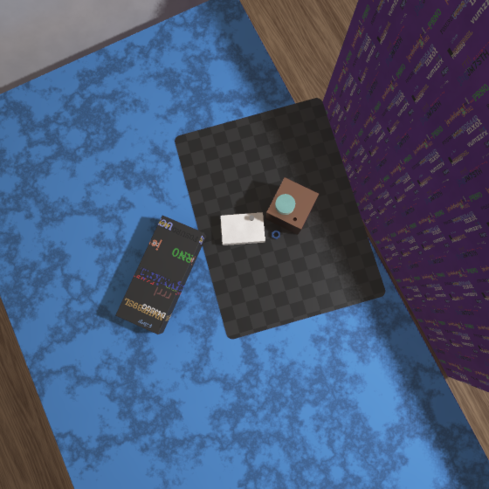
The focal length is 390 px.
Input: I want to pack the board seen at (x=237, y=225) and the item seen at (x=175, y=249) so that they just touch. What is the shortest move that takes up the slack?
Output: 2.6cm.
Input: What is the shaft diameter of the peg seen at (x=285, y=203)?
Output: 3.0cm.
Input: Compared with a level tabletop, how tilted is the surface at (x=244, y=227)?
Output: 0°.
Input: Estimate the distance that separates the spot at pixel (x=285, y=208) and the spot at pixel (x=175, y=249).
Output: 18.2cm.
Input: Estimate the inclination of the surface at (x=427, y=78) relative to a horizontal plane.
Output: 90°.
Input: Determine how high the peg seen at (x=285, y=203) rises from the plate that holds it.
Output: 1.2cm.
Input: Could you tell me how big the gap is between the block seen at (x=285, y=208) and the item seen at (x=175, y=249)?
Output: 10.2cm.
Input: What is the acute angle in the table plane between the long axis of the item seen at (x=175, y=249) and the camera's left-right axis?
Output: 67°.
